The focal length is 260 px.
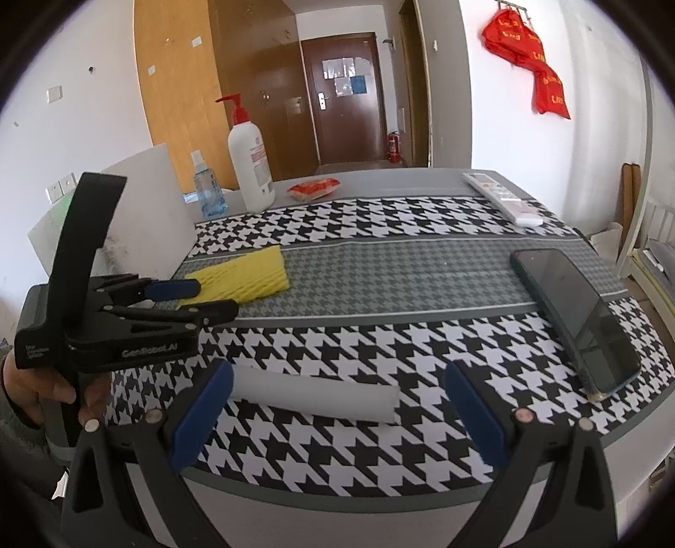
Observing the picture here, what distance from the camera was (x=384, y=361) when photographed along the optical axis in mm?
157

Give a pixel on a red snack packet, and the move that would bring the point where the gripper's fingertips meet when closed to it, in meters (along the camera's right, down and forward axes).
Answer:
(314, 188), offset (-0.037, -0.184, 0.237)

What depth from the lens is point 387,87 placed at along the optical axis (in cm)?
271.9

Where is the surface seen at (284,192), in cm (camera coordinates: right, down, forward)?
(-9.7, -17.3, 44.1)

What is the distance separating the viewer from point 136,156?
18.6 centimetres

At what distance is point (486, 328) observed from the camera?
16.2 centimetres

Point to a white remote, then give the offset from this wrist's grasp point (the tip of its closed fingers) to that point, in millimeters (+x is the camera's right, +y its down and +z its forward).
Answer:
[502,198], offset (223, -157, 156)

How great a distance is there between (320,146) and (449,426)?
391.2cm

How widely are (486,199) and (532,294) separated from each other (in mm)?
220

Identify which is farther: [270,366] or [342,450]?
[270,366]

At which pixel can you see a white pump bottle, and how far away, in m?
(250, 169), 0.339 m

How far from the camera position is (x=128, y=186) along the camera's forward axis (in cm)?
18.4

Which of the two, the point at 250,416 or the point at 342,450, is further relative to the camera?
the point at 250,416

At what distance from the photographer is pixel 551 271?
0.575 feet

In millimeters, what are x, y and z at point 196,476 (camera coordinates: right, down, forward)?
(-83, 111, 104)

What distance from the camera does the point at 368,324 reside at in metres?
0.18

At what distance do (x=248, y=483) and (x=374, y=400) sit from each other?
8.5cm

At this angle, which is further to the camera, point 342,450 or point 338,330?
point 338,330

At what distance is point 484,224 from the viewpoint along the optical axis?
0.896 feet

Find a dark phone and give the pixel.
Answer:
[578,316]

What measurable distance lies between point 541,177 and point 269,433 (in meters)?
1.65

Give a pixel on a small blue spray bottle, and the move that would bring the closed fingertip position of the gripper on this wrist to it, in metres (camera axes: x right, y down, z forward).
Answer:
(208, 192), offset (-0.229, -0.203, 0.263)

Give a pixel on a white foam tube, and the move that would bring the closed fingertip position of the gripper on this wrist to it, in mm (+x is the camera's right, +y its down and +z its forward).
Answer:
(314, 398), offset (-14, 25, 3)
